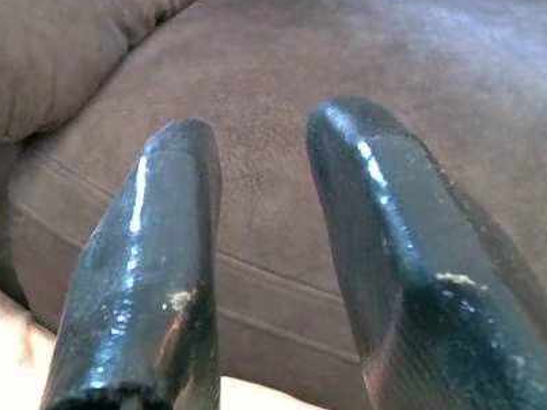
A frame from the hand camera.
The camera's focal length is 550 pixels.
Taking depth into account, what's the distance between the point at x=492, y=83 and the point at x=78, y=311 (inches)? Roughly is fine. Digits only.
16
Could you estimate how far the point at x=67, y=132 is from the camera (inches)? Roughly is fine. Digits only.
14
Using depth, how far is the point at x=340, y=384 from the point at x=67, y=132 (inches)? Roughly is fine. Digits only.
10
What's the range from the camera to the point at x=189, y=192 (inches)? Roughly is fine. Digits only.
3
Which of the two, the point at x=78, y=311 or the point at x=340, y=384, is further from the camera?
point at x=340, y=384
